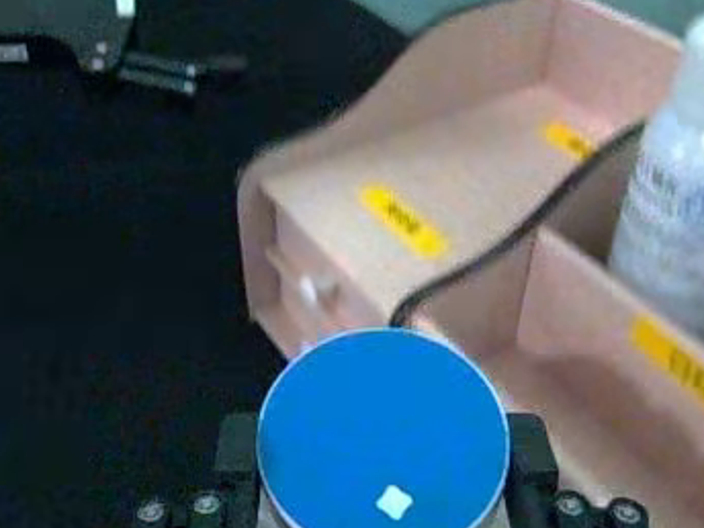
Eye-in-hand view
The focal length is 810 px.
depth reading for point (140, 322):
16 inches
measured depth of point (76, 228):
18 inches
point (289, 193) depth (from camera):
14 inches
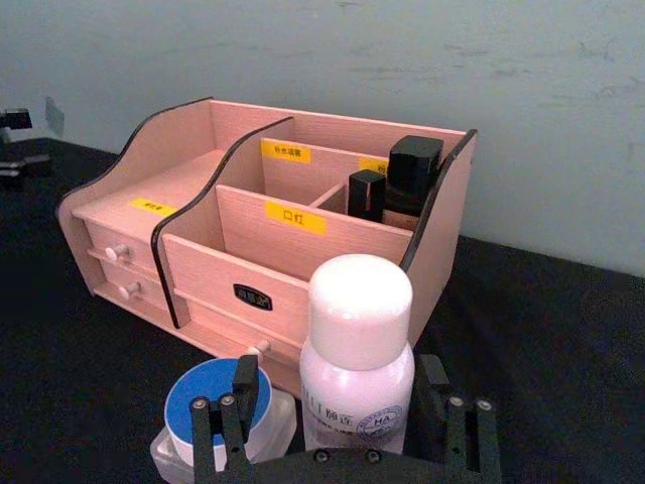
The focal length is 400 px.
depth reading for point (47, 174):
14 inches
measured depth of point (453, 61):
15 inches
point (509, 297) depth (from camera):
13 inches
